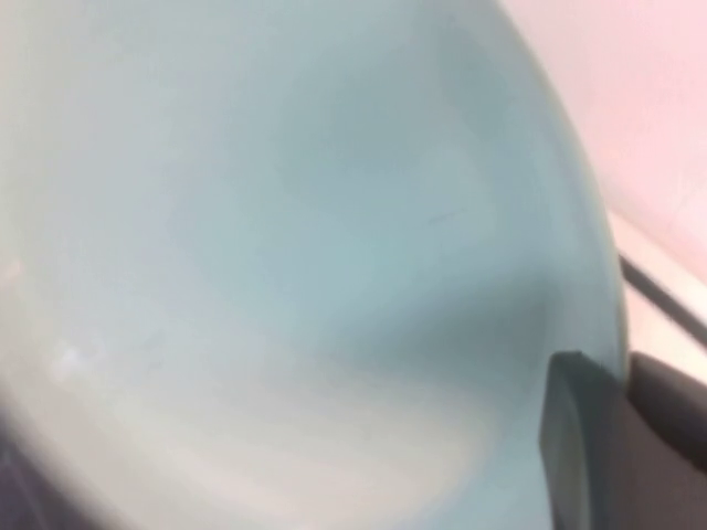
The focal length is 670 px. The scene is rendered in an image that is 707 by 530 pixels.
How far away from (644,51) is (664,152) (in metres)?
0.064

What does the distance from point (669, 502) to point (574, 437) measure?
21 mm

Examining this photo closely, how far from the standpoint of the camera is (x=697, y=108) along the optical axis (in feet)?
1.283

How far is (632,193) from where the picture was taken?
445mm

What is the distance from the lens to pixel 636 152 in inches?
16.84

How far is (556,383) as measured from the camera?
10.8cm

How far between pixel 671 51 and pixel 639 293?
0.488 feet

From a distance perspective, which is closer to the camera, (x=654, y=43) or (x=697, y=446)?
(x=697, y=446)

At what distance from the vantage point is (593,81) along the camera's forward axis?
0.422m

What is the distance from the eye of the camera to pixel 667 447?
0.258ft

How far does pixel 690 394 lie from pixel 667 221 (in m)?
0.388

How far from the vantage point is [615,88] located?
416mm

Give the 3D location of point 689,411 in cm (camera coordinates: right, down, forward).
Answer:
(4.5, 1.8, 8.8)

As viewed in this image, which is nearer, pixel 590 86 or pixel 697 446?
pixel 697 446

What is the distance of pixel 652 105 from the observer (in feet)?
1.336

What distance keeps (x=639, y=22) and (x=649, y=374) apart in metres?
0.353

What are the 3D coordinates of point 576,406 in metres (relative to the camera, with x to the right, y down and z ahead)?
(0.031, 0.018, 0.091)

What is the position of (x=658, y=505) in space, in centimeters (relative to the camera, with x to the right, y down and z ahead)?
(2.9, 2.2, 6.2)

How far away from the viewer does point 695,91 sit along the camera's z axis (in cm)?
38.7
